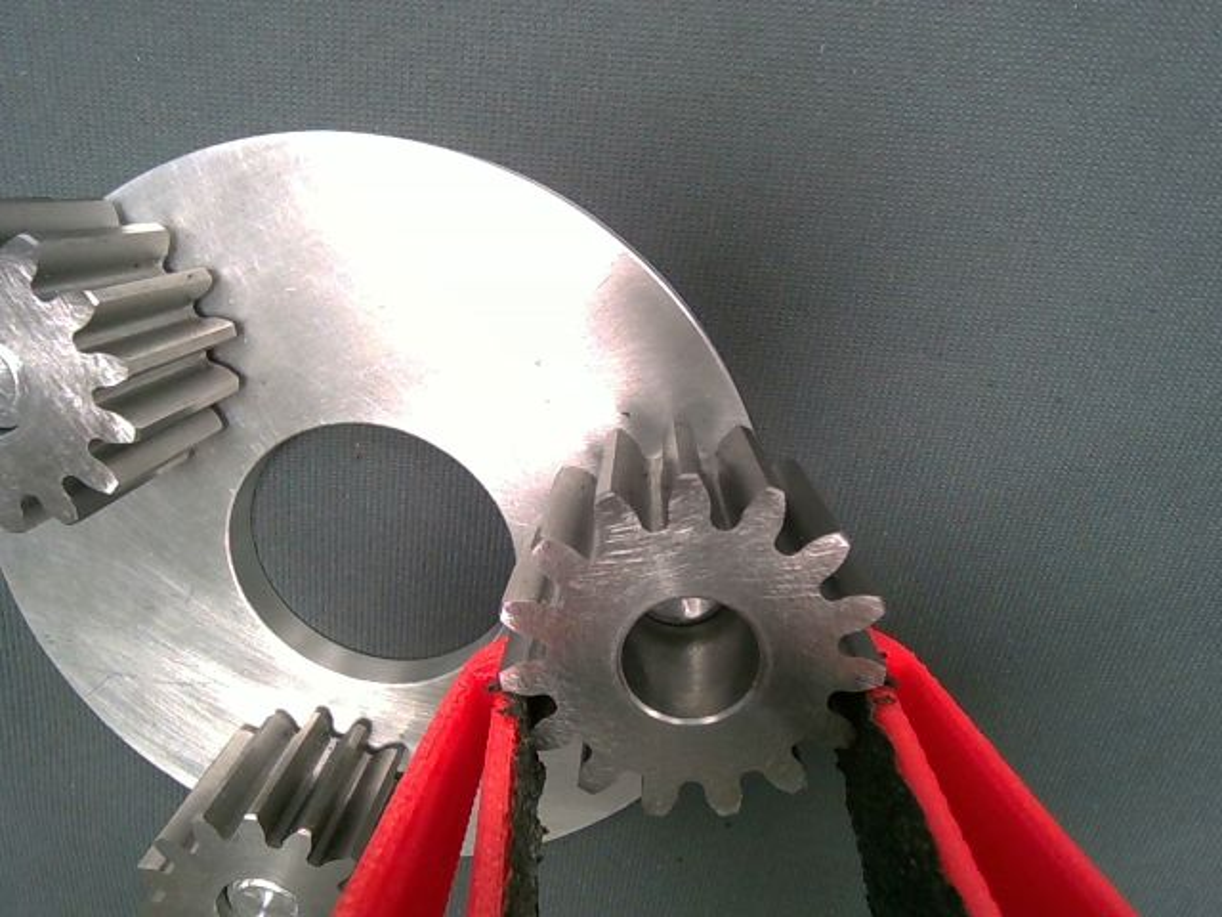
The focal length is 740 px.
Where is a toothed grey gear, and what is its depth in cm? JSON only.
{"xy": [638, 554], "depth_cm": 7.3}
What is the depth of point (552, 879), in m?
0.162
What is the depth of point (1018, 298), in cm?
11.6
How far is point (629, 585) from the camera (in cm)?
7.3
